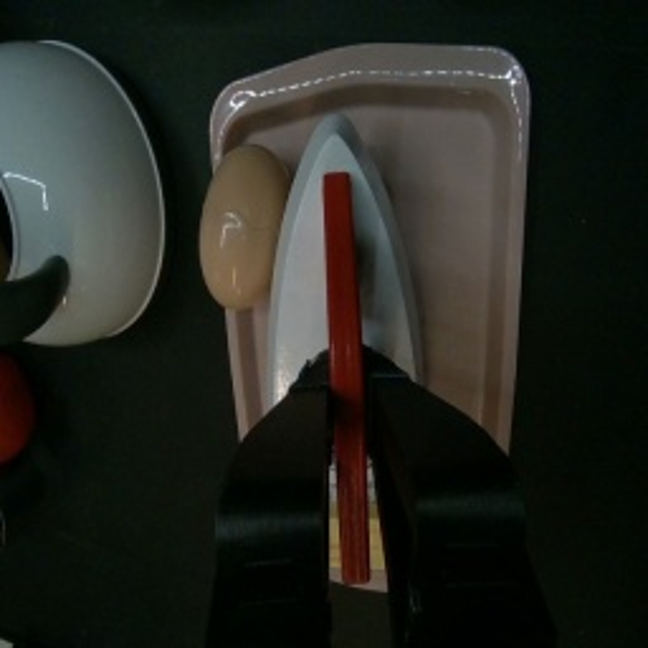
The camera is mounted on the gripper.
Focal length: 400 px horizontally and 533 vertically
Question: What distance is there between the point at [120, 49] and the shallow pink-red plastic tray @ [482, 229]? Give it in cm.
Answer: 21.8

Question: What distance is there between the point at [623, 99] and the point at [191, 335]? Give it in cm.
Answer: 25.1

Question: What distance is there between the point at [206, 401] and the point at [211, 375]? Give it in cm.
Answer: 1.5

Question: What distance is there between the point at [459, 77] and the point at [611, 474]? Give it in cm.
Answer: 17.8

